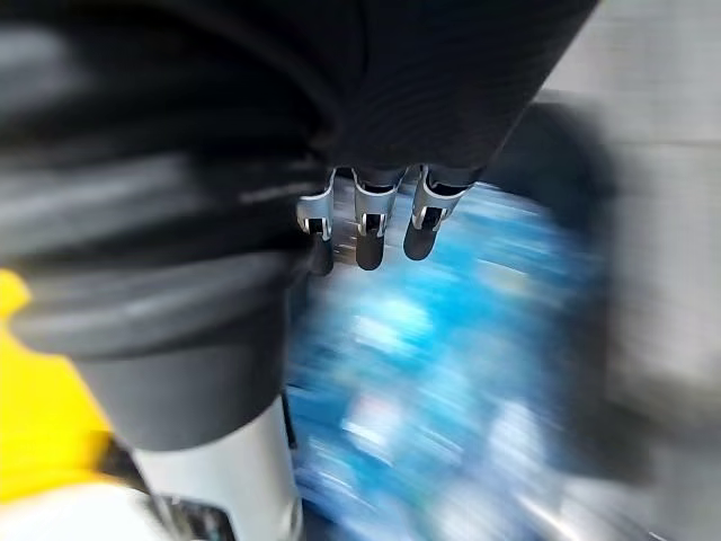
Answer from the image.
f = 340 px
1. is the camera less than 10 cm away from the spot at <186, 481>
Yes.
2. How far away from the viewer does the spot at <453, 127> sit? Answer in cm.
Roughly 7.0 cm.
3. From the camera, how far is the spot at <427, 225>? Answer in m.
Roughly 0.154 m from the viewpoint.
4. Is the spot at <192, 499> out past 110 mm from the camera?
No.
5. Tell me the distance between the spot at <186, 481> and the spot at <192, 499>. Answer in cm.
0.5 cm or so.
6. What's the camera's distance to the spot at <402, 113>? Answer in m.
The depth is 0.065 m.
